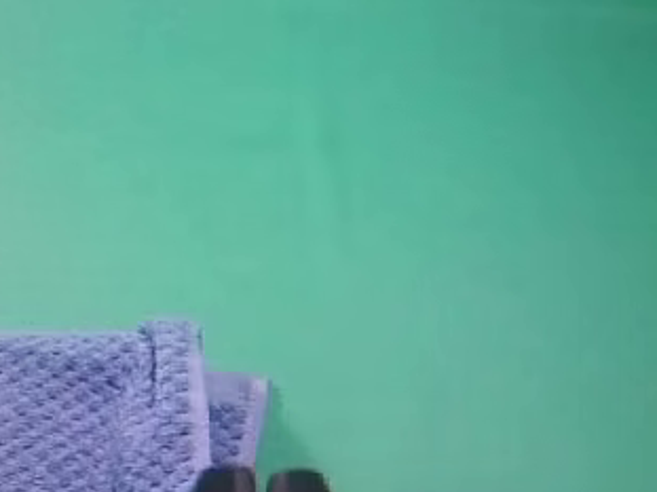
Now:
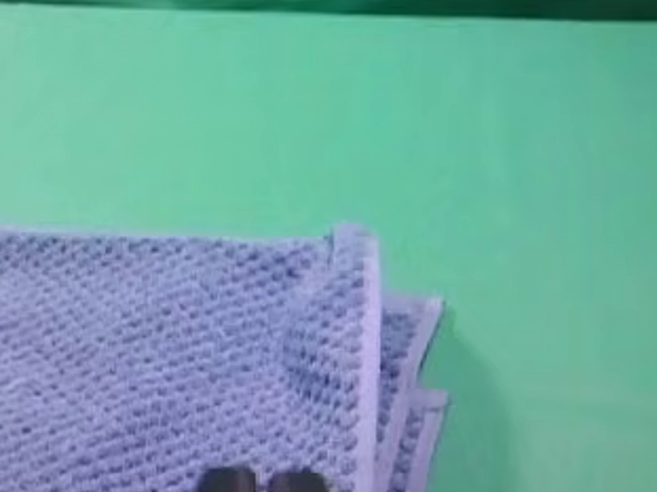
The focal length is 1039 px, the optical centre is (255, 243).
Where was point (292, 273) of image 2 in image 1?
[113, 383]
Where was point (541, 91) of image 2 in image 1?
[354, 58]
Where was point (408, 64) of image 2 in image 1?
[212, 11]
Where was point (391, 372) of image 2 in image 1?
hidden
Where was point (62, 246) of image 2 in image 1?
out of view
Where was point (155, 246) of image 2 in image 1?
out of view
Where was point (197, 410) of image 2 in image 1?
out of view
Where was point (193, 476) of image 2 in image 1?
out of view
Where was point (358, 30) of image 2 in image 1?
out of view
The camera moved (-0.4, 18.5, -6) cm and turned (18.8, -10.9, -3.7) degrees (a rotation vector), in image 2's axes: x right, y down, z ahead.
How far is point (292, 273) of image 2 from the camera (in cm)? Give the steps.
In image 1: (113, 383)
Lens distortion: small
With the camera's turn undone = (113, 383) rotated by (-18.8, 10.9, 3.7) degrees = (287, 754)
Shift in y = 754 − 273 = 481 px
Pixels from centre = 754 − 243 = 511 px
Depth = (focal length × move down − pixels from centre × move ahead) ÷ shift = (1039 × 18.5 − 511 × (-6)) ÷ 481 = (19221.5 − (-3066)) ÷ 481 = 22287.5 ÷ 481 = 46.3 cm
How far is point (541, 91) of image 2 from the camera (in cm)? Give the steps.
In image 1: (354, 58)
Lens distortion: small
With the camera's turn undone = (354, 58) rotated by (-18.8, 10.9, 3.7) degrees = (562, 416)
Shift in y = 416 − 91 = 325 px
Pixels from centre = 416 − 243 = 173 px
Depth = (focal length × move down − pixels from centre × move ahead) ÷ shift = (1039 × 18.5 − 173 × (-6)) ÷ 325 = (19221.5 − (-1038)) ÷ 325 = 20259.5 ÷ 325 = 62.3 cm
